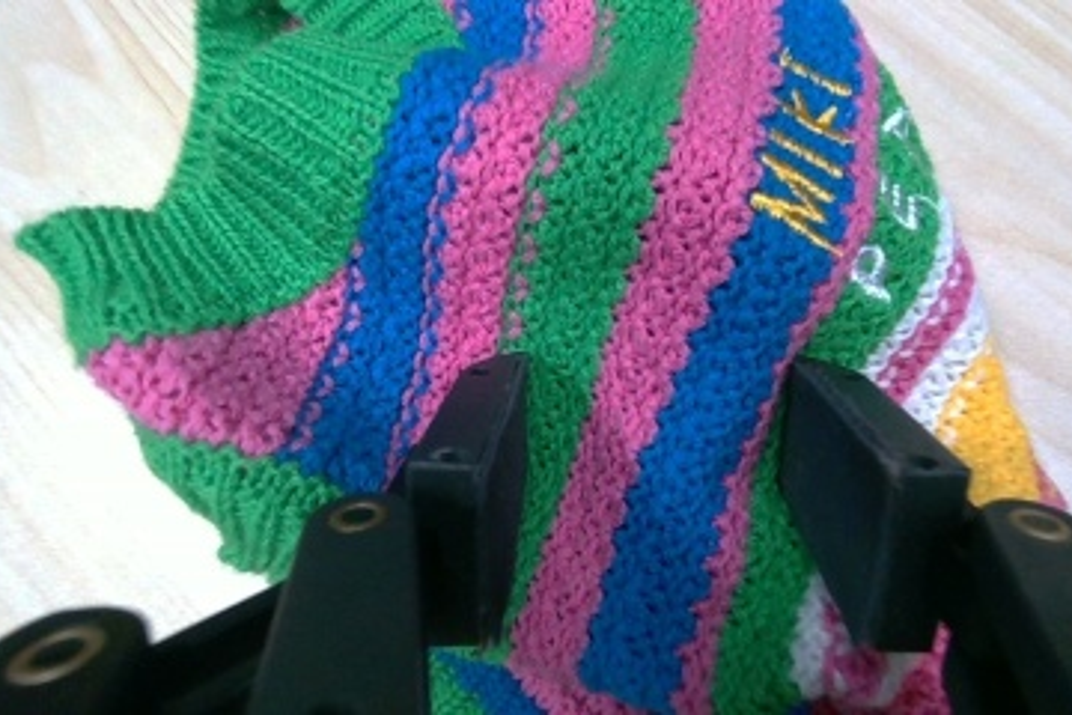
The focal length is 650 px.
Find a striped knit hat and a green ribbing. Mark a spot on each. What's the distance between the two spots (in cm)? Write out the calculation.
Striped knit hat: at (608, 186), depth ≈ 7.9 cm
Green ribbing: at (251, 493), depth ≈ 8.6 cm
Difference in the image plane ≈ 6.2 cm
Depth difference = 8.6 - 7.9 = 0.7 cm
Total distance = sqrt(difference in the image plane^2 + depth difference^2) = sqrt(6.2^2 + 0.7^2) = 6.2 cm
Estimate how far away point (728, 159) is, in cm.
7.9
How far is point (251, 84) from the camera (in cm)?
8.7
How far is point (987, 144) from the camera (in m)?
0.131
